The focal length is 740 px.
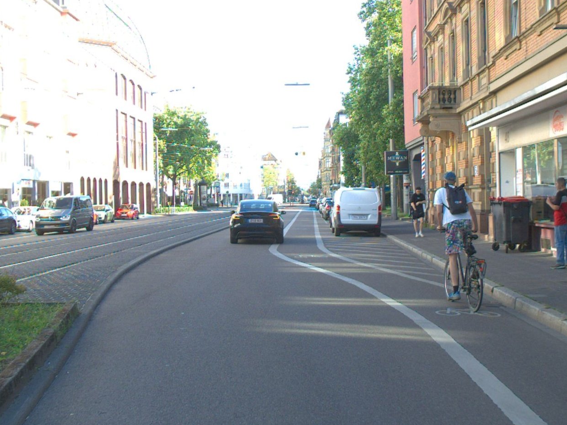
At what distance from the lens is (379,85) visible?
163 feet

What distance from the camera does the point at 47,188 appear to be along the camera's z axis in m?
54.8

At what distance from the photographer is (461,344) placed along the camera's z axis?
26.7 feet

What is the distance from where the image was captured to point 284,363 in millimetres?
7127

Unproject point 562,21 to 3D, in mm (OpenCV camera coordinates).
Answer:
(6194, -4043, 16224)

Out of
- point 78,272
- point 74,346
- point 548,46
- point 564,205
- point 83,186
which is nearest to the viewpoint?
point 74,346

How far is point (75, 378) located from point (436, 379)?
3.17m

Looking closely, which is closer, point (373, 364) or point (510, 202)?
point (373, 364)

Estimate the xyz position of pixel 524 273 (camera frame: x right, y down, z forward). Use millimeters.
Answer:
(4612, 1118, 14140)

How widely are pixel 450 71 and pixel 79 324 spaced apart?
23061 millimetres

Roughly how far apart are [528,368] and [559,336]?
2.10 meters

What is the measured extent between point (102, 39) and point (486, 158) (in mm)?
53916

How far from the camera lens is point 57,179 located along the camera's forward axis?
56.4 metres

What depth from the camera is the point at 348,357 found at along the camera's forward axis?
7379 millimetres

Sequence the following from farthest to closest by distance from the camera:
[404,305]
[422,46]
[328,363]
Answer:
1. [422,46]
2. [404,305]
3. [328,363]

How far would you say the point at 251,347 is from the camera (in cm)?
792

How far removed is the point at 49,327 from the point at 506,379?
4517 millimetres

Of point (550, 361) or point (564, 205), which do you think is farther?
point (564, 205)

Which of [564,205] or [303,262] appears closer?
[564,205]

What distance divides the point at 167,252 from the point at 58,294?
33.6ft

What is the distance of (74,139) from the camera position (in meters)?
60.1

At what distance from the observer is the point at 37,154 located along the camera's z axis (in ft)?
171

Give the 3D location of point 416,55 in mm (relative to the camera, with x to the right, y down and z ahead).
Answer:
(6481, -7335, 35870)
